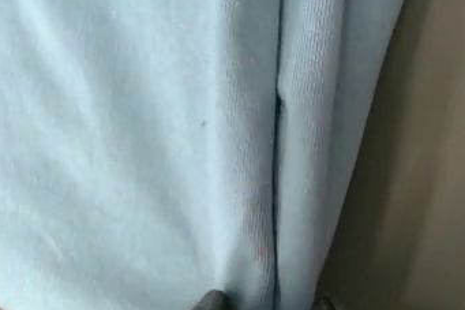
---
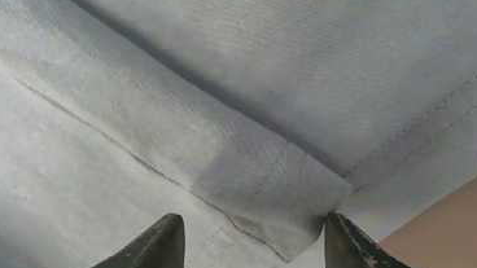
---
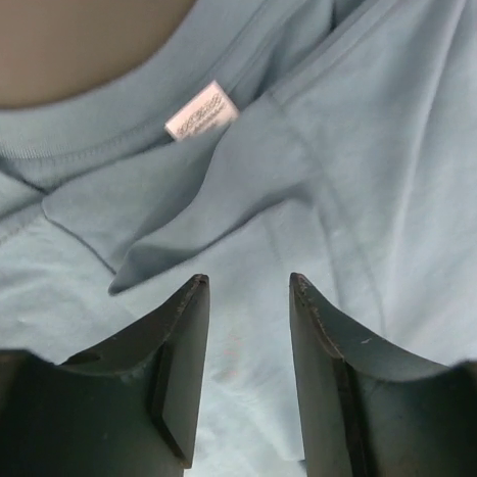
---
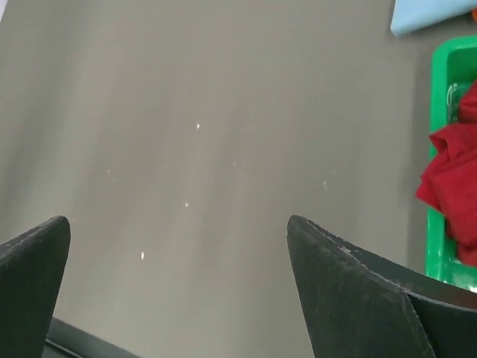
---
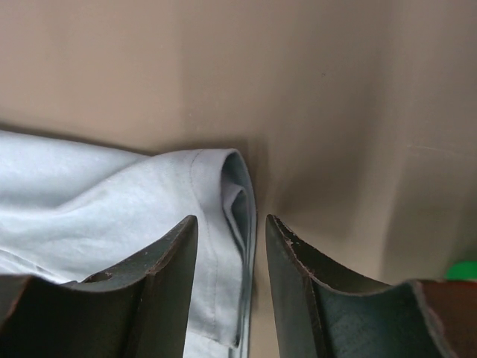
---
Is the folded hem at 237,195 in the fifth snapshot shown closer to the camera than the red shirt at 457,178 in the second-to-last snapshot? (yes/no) Yes.
